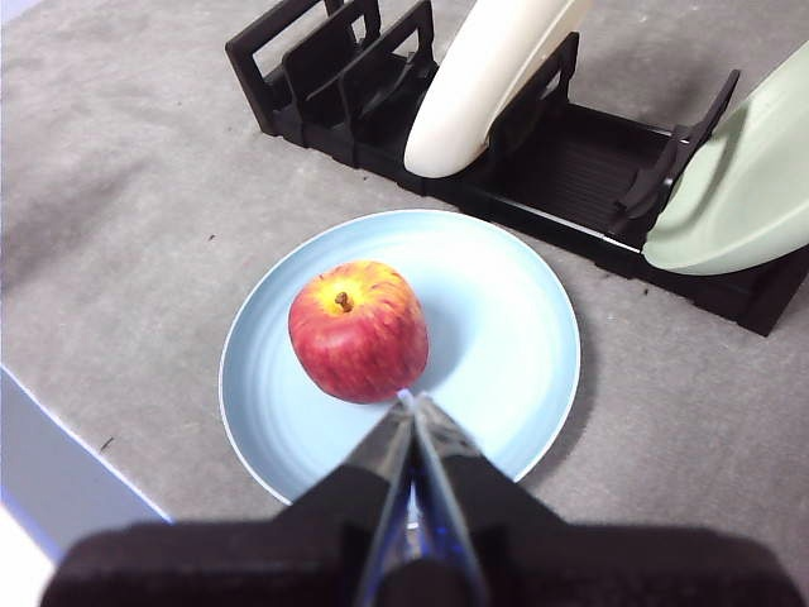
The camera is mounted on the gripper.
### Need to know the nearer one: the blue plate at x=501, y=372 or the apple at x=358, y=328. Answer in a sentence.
Looking at the blue plate at x=501, y=372 and the apple at x=358, y=328, the camera sits closer to the apple.

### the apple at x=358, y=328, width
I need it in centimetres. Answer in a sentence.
The real width of the apple at x=358, y=328 is roughly 7 centimetres.

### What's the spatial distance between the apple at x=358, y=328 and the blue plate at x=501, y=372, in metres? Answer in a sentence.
The distance of the apple at x=358, y=328 from the blue plate at x=501, y=372 is about 0.10 metres.

